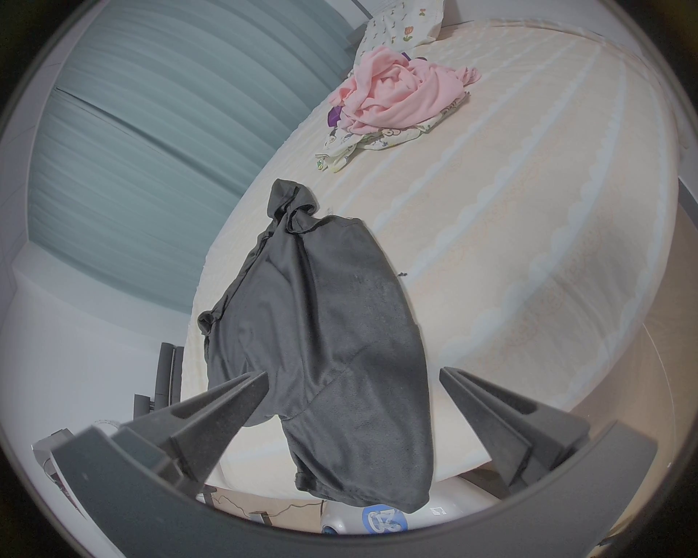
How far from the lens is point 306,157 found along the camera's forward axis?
49.4cm

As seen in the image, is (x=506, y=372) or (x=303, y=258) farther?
(x=303, y=258)

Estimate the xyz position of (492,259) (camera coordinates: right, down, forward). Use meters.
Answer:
(0.109, -0.015, 0.121)

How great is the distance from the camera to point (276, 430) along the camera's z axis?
0.188 m

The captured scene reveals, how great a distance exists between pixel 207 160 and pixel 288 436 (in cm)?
174.1

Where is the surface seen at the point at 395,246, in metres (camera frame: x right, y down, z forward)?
(0.048, -0.032, 0.184)

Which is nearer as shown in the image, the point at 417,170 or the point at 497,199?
the point at 497,199

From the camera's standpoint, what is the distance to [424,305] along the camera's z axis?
0.143 meters

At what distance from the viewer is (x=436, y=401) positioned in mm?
109

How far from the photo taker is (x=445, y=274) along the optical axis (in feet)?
0.465

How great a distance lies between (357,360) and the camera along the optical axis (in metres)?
0.155

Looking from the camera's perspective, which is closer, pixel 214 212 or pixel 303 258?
pixel 303 258

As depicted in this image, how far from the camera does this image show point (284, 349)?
227 mm

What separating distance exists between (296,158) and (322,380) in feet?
2.158

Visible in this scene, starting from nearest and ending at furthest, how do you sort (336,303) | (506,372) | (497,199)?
(506,372), (497,199), (336,303)

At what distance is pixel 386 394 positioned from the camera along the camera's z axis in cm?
12.7

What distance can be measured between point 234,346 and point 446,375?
39.6cm

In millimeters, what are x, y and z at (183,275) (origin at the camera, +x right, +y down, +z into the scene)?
(-1782, -39, 1630)

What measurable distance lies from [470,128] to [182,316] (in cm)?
292.5

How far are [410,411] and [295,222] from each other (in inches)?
12.17

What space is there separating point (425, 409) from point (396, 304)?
83 mm

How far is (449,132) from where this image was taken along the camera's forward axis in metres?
0.189

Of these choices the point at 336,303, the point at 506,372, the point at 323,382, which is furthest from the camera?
the point at 336,303
